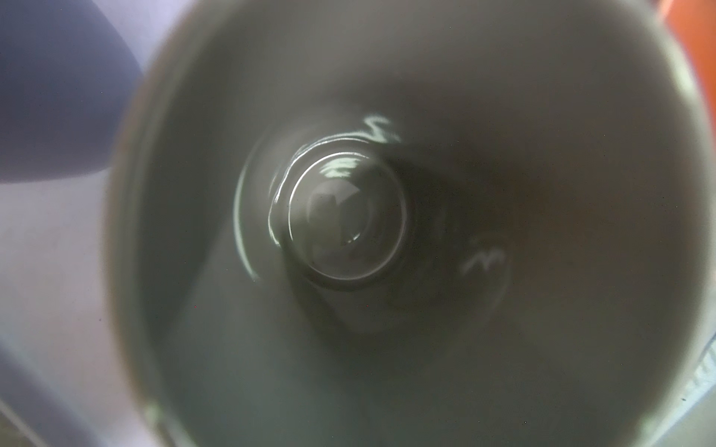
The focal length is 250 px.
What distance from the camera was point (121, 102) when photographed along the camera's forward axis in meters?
0.124

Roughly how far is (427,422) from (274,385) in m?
0.066

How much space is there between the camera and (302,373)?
112mm

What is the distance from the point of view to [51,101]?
12.0 centimetres

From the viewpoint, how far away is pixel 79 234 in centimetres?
12.5

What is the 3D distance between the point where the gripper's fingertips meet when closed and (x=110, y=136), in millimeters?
150

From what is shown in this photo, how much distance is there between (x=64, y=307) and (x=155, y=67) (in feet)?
0.398

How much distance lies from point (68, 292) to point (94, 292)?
0.038 ft

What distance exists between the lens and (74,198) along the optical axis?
4.88 inches

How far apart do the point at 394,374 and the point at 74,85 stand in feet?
0.657

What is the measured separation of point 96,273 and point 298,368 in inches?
4.43

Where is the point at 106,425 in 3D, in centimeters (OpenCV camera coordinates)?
(-12.7, 10.2, 13.2)

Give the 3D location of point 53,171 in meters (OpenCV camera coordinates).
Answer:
(-0.144, -0.021, 0.122)

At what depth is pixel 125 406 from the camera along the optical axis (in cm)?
13.3

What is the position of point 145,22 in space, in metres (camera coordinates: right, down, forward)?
(-0.100, -0.091, 0.124)

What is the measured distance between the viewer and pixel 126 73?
4.86 inches

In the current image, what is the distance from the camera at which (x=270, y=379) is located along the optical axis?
10.2cm

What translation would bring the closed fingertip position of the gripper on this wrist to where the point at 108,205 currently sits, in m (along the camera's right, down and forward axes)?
(-0.120, -0.057, 0.032)

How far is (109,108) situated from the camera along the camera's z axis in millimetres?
123
